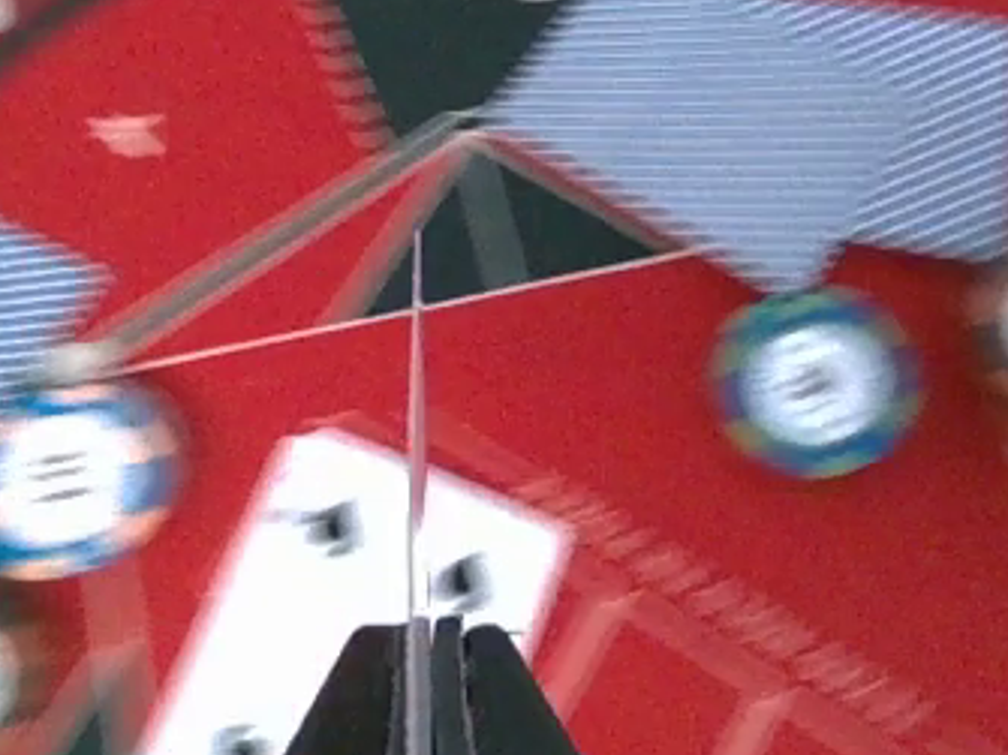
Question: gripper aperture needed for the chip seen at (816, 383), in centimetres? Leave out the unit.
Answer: 4.7

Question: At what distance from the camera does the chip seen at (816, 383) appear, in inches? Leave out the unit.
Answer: 10.2

